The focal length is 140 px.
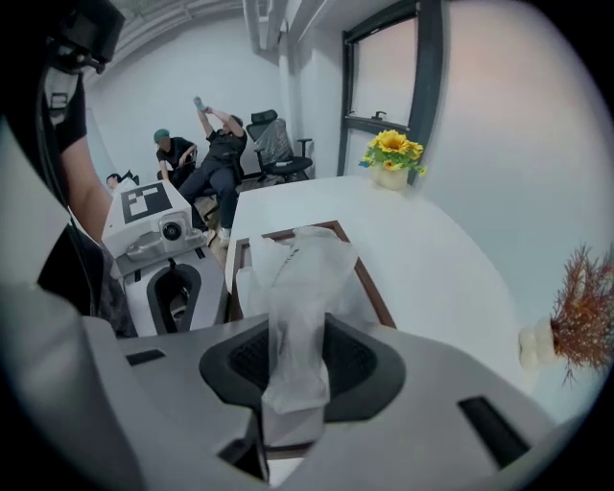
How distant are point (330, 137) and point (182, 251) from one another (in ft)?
5.540

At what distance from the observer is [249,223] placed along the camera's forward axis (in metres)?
0.333

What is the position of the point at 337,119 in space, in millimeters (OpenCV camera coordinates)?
(296, -1256, 1177)

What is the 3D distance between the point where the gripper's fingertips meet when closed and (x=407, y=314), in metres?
0.174

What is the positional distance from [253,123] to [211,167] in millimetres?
890

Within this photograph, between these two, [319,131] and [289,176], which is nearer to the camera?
[319,131]

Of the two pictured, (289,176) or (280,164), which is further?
(289,176)

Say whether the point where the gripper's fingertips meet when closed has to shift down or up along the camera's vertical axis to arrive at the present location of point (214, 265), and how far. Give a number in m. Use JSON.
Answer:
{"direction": "up", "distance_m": 0.034}

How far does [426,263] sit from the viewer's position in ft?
0.755

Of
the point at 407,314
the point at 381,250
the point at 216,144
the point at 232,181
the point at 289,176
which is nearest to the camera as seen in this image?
the point at 407,314

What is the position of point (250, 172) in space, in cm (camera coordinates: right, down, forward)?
(-97.2, -124.1, 224.7)

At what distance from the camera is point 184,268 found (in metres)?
0.109

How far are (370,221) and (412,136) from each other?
705 millimetres

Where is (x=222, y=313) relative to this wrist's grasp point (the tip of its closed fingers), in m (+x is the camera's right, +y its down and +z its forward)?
(-0.061, 0.001, -0.008)

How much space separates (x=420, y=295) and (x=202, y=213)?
2.315 meters

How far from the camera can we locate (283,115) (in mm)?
1588

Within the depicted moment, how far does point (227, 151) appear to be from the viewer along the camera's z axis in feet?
4.147

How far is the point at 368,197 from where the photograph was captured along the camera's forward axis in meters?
0.390

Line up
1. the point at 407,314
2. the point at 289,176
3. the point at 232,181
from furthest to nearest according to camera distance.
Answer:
the point at 289,176 > the point at 232,181 > the point at 407,314

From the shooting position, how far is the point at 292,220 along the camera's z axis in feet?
1.092

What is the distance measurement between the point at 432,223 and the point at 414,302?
0.243 metres

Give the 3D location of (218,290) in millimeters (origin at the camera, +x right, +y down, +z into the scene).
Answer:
(-74, 38, 106)

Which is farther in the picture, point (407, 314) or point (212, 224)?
point (212, 224)

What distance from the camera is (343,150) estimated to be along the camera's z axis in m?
1.401

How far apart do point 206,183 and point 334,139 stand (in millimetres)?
1376

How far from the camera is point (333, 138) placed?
4.357 ft

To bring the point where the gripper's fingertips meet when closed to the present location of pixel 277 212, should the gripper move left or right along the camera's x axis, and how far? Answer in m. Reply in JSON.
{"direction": "left", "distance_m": 0.069}
